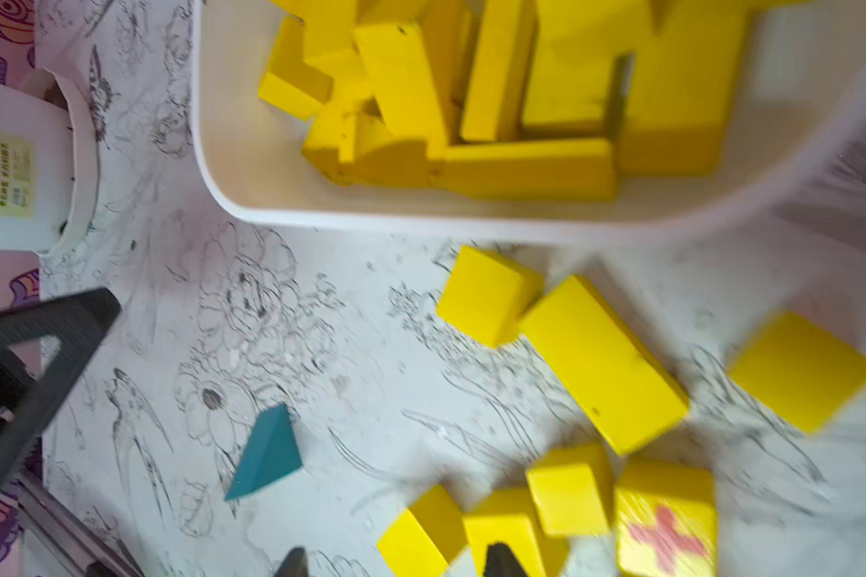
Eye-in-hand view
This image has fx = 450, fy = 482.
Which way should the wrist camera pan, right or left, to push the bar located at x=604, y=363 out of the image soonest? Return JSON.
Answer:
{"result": "left"}
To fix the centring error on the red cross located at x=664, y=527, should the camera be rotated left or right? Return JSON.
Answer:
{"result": "right"}
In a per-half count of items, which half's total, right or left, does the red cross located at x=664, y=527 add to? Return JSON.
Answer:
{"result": "right"}
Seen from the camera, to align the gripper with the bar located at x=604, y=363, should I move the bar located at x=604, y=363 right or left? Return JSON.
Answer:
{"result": "left"}
